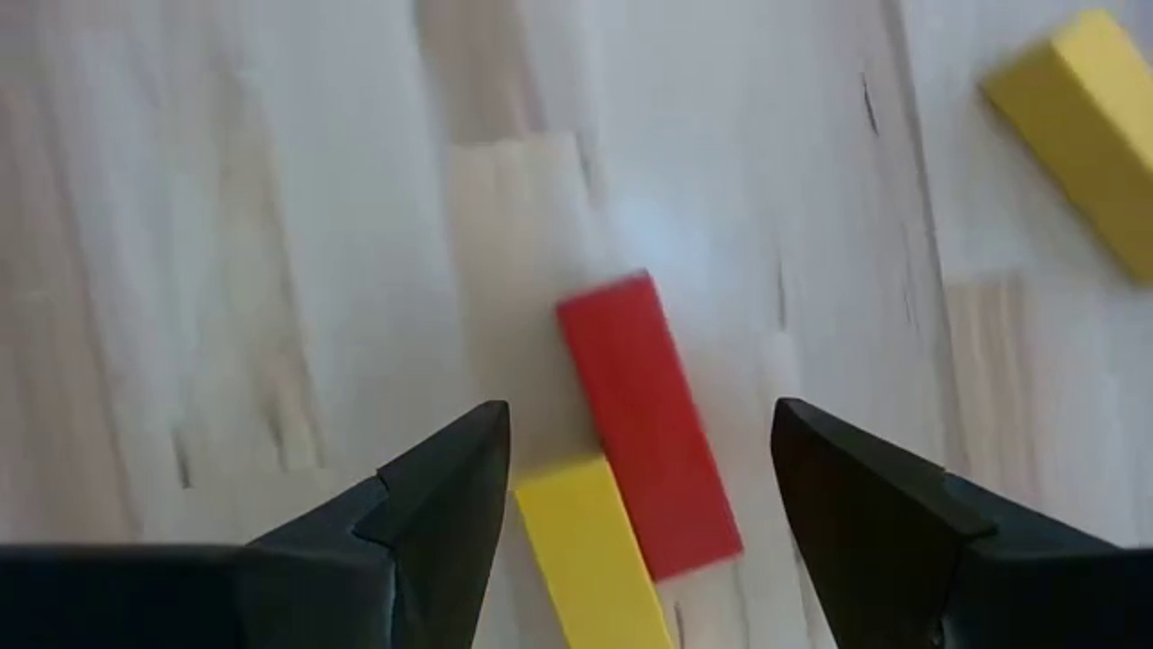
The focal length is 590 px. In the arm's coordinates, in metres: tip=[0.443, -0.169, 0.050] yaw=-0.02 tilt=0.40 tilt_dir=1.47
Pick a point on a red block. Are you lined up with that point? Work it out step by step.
Red block: at (644, 419)
Spot straight below the gripper: (621, 408)
Gap right in the picture ~ 0.006 m
Gap up in the picture ~ -0.003 m
Picture right, in the arm's axes = (cos(yaw), sin(yaw)) = (cos(-0.02), sin(-0.02)) = (1.000, -0.020)
Picture up, in the arm's axes = (-sin(yaw), cos(yaw)) = (0.020, 1.000)
Move = gap right * picture right + gap up * picture up = 0.006 * (1.000, -0.020) + (-0.003) * (0.020, 1.000) = (0.006, -0.003) m
Target = tip + move = (0.443, -0.169) + (0.006, -0.003) = (0.449, -0.172) m
Length of the move = sqrt(0.006**2 + (-0.003)**2) = 0.007 m
Lined up (within 0.02 m)? 0.007 < 0.02, so yes
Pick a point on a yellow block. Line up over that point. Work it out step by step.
Yellow block: at (590, 552)
Spot straight below the gripper: (621, 408)
Gap right in the picture ~ -0.008 m
Gap up in the picture ~ -0.035 m
Picture right, in the arm's axes = (cos(yaw), sin(yaw)) = (cos(-0.02), sin(-0.02)) = (1.000, -0.020)
Picture up, in the arm's axes = (-sin(yaw), cos(yaw)) = (0.020, 1.000)
Move = gap right * picture right + gap up * picture up = -0.008 * (1.000, -0.020) + (-0.035) * (0.020, 1.000) = (-0.009, -0.035) m
Target = tip + move = (0.443, -0.169) + (-0.009, -0.035) = (0.434, -0.204) m
Length of the move = sqrt((-0.009)**2 + (-0.035)**2) = 0.036 m
Lined up before moving (within 0.02 m)? 0.036 >= 0.02, so no
